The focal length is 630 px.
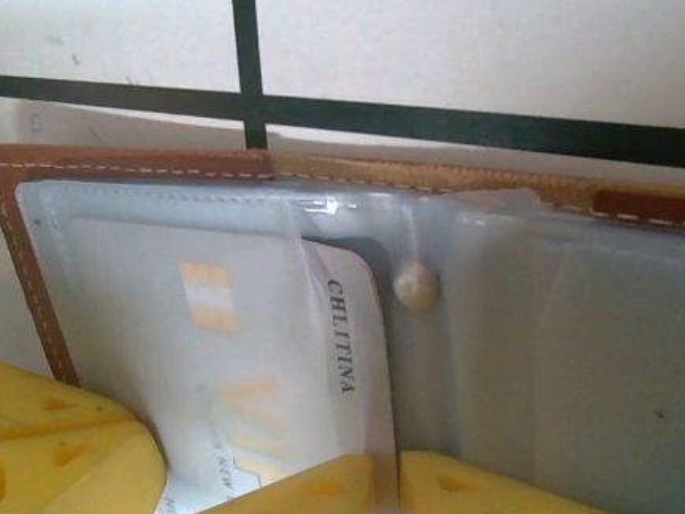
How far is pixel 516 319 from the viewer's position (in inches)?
2.84

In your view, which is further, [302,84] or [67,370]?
[67,370]

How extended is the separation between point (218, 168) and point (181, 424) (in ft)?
0.159

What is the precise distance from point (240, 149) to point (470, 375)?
0.046 m

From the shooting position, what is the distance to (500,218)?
0.069 m

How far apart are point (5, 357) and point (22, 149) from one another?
0.063 metres

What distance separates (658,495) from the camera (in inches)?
2.77

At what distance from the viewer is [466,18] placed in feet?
0.221

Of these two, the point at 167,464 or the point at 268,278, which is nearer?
the point at 268,278

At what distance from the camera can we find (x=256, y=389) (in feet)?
0.325

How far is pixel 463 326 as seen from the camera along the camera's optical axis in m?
0.076

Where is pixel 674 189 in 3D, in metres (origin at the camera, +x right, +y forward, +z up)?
(0.034, 0.062, 0.007)

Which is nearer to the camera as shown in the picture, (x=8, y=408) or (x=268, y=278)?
(x=268, y=278)

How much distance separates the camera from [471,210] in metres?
0.070

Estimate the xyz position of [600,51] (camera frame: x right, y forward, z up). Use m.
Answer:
(0.026, 0.061, 0.021)

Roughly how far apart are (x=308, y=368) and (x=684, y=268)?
0.052 m

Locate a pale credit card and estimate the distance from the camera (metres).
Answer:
(344, 391), 0.089 metres

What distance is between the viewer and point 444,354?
0.261ft
